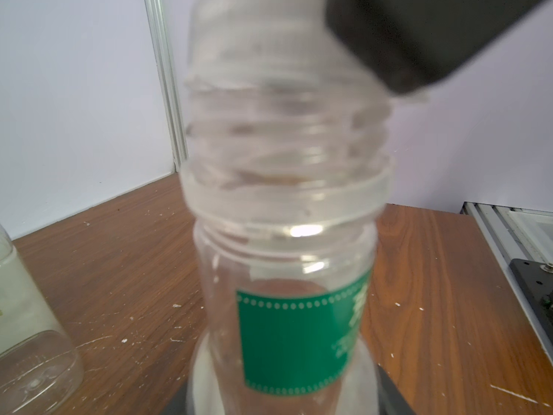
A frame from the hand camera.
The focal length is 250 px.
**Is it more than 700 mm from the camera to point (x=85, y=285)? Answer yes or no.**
No

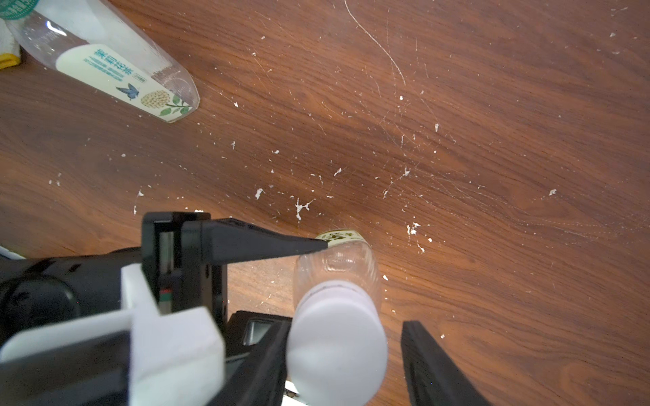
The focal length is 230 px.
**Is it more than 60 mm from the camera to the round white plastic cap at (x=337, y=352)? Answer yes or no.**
Yes

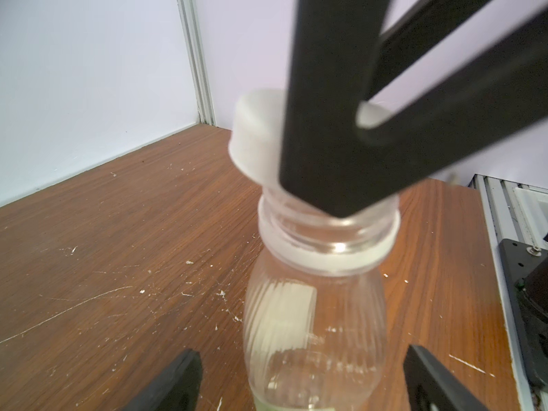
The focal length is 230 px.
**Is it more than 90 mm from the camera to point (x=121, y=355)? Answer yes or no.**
Yes

